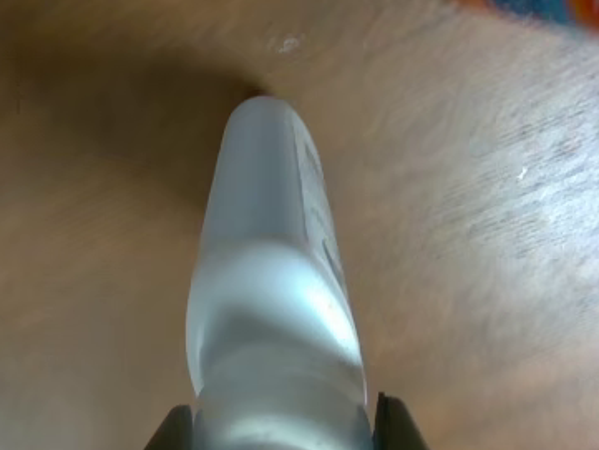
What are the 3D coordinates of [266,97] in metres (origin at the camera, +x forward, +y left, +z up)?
(0.172, 0.011, 0.040)

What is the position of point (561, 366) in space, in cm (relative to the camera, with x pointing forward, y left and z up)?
(23.3, -10.9, -5.9)

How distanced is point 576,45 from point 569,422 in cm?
16.5

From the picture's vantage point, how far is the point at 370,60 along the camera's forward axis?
17.1cm

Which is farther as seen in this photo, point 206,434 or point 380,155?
point 380,155

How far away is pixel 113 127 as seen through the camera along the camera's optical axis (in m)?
0.172

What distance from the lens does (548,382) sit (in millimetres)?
237

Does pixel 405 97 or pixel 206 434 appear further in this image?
pixel 405 97

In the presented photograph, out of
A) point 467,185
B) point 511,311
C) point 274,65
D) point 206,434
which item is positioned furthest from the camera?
point 511,311

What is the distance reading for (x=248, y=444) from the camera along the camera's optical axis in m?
0.075

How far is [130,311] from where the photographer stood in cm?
20.4

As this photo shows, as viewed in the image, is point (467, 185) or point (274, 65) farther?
point (467, 185)

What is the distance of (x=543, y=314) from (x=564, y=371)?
0.033 meters

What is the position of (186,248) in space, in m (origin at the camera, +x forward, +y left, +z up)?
(0.194, 0.041, -0.008)

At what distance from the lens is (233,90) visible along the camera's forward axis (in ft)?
0.560

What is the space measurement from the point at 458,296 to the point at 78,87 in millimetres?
156

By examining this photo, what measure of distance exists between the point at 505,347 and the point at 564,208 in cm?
6.3

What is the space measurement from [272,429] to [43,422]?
19.5 cm

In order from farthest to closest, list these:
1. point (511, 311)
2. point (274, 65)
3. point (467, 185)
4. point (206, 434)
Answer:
point (511, 311), point (467, 185), point (274, 65), point (206, 434)

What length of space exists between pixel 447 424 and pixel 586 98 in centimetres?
14.6

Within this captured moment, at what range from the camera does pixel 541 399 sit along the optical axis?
24.1 cm

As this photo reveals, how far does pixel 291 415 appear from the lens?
0.251ft

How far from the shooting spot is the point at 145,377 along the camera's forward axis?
0.219 m
